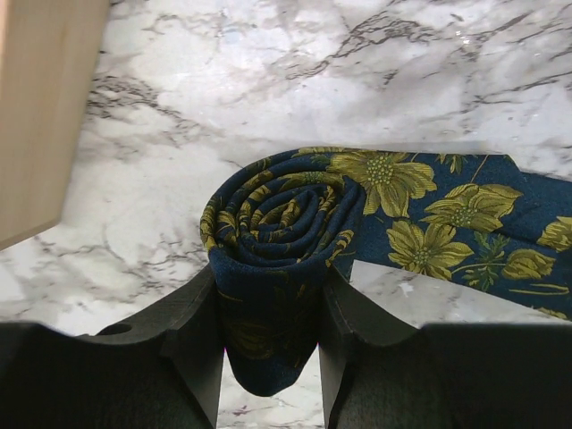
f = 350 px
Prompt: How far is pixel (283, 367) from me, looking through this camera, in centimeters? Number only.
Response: 12.8

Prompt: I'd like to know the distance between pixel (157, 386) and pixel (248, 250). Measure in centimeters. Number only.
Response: 6.8

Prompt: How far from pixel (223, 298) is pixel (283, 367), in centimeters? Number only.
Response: 3.7

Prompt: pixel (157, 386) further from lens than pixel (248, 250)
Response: No.

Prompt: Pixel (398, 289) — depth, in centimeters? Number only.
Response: 19.6

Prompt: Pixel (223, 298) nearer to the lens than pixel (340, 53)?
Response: Yes.

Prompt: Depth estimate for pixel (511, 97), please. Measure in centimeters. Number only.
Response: 15.4

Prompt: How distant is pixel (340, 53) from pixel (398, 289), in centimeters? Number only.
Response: 12.7

